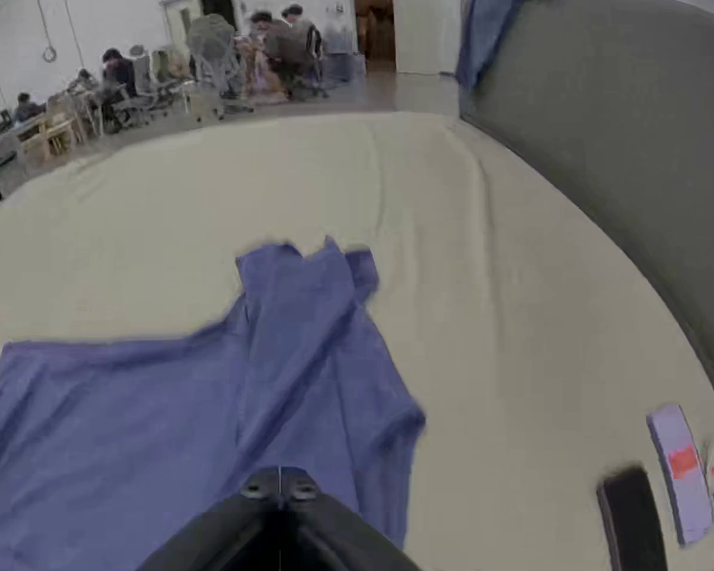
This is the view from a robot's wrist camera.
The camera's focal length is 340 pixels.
Pixel <514, 68> is how far from the camera? Answer in a sentence.

The distance between the lens and pixel <514, 68> is 0.78 m.

Say how far pixel <240, 47> is from pixel <204, 49>. Answer in a sentence.

Pixel <204, 49> lies at a distance from pixel <240, 47> of about 0.54 m.

Find the distance between pixel <397, 41> and the camera. Answer in a sentence.

Pixel <397, 41> appears at a camera distance of 5.78 m.

Compared with pixel <240, 47>, is pixel <242, 313> closer to the camera?

yes

please estimate depth for pixel <127, 84>
Answer in a sentence.

The picture puts pixel <127, 84> at a depth of 3.26 m.

Find the depth of pixel <482, 397>. Answer in a sentence.

From the lens, pixel <482, 397> is about 0.34 m away.

Distance of pixel <204, 49> from the lens? Answer in a sentence.

The camera sees pixel <204, 49> at a depth of 2.76 m.

